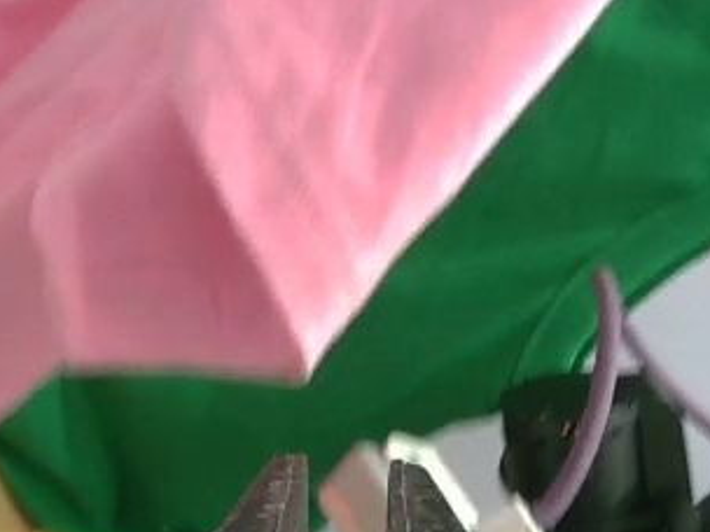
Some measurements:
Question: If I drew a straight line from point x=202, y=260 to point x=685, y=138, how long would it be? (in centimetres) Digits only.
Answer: 27.6

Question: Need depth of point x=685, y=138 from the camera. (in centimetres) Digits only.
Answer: 41.2

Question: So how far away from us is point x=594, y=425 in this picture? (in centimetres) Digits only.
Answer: 33.0

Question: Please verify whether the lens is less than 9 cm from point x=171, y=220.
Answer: no

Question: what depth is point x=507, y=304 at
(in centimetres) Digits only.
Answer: 42.4

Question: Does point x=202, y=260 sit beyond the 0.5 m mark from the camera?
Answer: no

